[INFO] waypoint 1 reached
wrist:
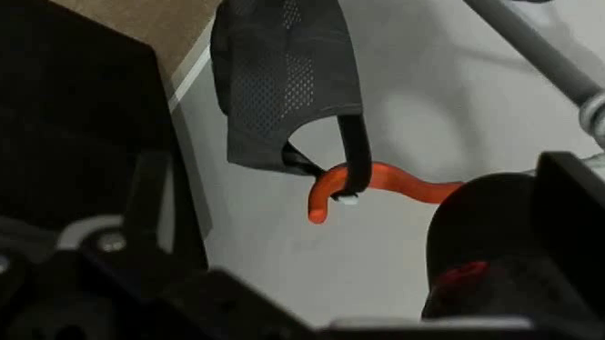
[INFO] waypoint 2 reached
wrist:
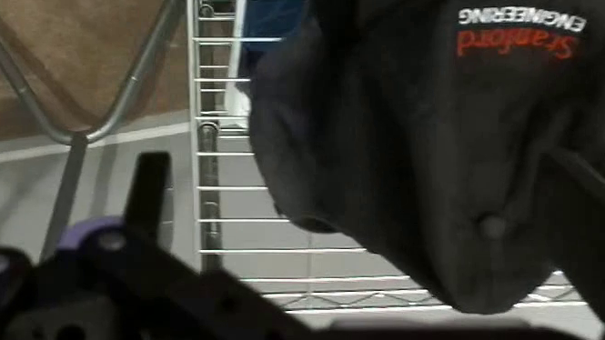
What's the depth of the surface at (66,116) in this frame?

147.8 cm.

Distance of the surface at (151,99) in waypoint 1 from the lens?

141.0 cm.

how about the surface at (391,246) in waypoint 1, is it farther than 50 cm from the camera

Yes.

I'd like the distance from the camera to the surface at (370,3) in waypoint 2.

37.1 cm.

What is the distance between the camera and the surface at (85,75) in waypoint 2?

143.7 cm.

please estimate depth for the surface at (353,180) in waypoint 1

50.4 cm.

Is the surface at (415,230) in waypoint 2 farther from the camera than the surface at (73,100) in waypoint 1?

No.

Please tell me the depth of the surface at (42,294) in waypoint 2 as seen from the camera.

10.9 cm.

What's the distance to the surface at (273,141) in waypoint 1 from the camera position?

51.7 cm.

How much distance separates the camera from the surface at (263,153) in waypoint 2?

45.3 cm.

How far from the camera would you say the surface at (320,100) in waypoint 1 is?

50.0 cm.

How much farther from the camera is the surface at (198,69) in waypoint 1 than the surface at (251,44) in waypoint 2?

99.9 cm.

